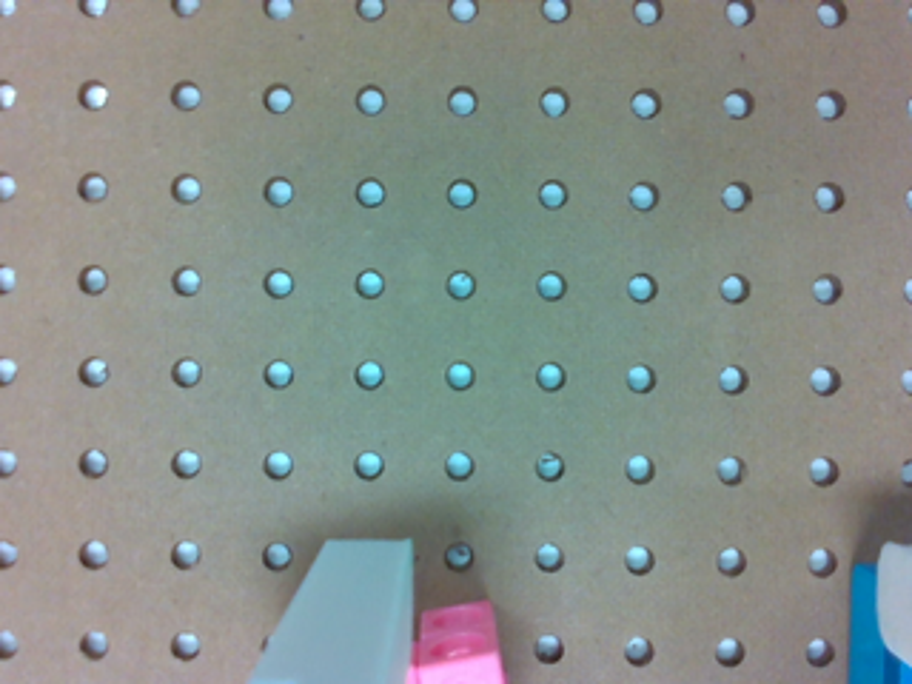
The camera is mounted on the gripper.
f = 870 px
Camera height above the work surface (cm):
24
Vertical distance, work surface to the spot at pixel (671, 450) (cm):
0
